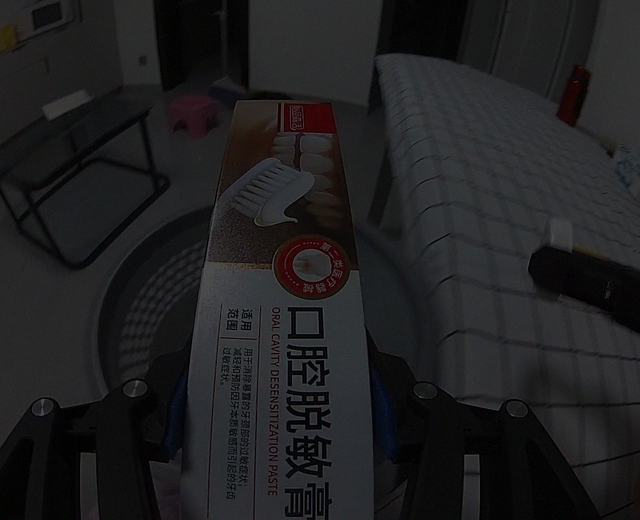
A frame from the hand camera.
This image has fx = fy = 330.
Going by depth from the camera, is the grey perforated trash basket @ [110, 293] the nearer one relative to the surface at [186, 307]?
yep
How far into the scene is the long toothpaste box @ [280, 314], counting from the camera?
0.095 m
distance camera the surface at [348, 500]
0.067 m
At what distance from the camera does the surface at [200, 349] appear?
0.086 m
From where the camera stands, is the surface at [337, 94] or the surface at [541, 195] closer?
the surface at [541, 195]
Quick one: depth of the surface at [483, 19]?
2.211 m
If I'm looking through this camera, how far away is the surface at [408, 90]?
0.543 m
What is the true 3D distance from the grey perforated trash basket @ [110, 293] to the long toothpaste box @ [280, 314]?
0.204 m
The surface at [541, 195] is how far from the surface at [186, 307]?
0.461 m
